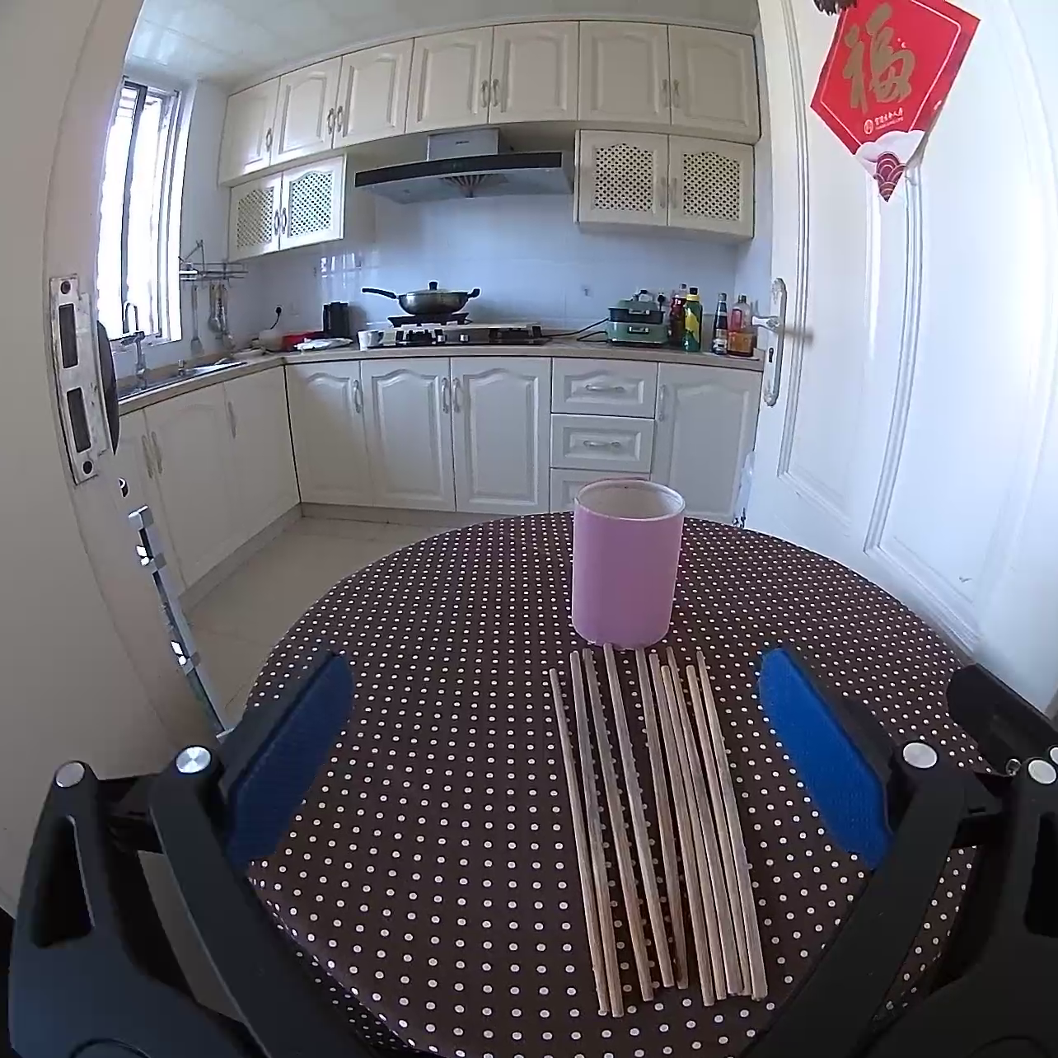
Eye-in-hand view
[request] what move in the camera's directions, left/right, up/down and forward/back, gets the chopstick near x=610, y=660 to where the pink cup near x=624, y=522 is? Use millimeters. No need to be exact. Use signs: + is right and down and forward. Format: JSON
[reply] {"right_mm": 6, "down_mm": -100, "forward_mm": -21}
[request] I'm curious, is the pink cup narrower than 36 mm? Format: JSON
[reply] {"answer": false}
